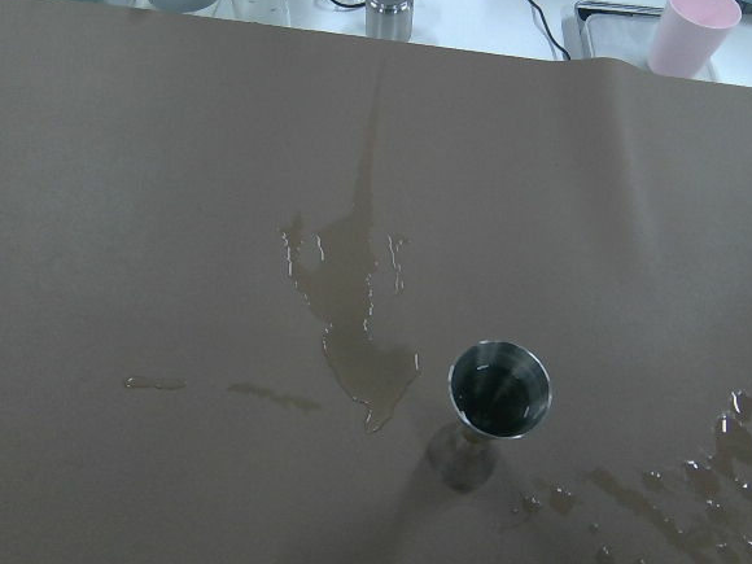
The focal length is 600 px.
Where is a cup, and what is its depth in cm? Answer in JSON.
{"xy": [702, 13], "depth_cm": 61.4}
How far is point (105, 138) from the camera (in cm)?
49.2
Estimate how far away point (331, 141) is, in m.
0.506
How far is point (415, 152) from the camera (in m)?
0.506
